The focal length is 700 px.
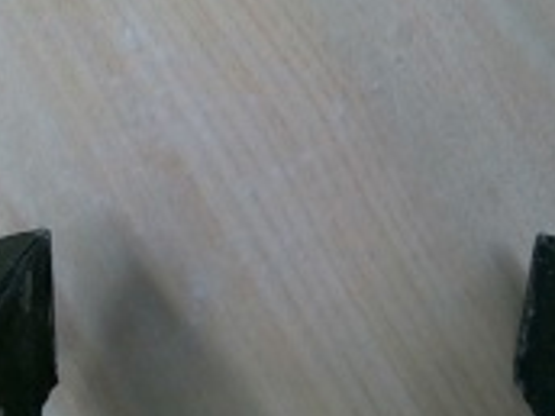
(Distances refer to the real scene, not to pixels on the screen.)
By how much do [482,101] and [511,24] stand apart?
0.53 inches

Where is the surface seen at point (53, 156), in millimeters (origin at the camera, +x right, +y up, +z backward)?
(-37, 9, -114)

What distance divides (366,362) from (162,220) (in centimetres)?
3.9

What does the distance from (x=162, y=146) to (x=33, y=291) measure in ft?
0.128

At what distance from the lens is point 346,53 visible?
0.116 metres

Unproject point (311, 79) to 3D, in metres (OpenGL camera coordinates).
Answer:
(0.005, 0.021, -0.115)

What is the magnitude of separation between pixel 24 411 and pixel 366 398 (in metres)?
0.053

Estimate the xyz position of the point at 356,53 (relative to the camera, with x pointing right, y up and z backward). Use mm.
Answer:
(13, 25, -116)

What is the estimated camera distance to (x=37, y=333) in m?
0.084

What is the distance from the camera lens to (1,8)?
118mm

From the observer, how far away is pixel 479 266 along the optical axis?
111mm

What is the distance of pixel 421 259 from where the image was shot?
0.366ft

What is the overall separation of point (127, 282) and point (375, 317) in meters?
0.040

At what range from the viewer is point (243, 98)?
11.5 centimetres

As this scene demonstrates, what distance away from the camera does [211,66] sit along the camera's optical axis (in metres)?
0.116

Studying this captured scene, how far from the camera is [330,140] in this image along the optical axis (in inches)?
4.49

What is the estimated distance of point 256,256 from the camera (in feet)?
0.367

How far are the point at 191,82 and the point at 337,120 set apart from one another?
2.5 centimetres
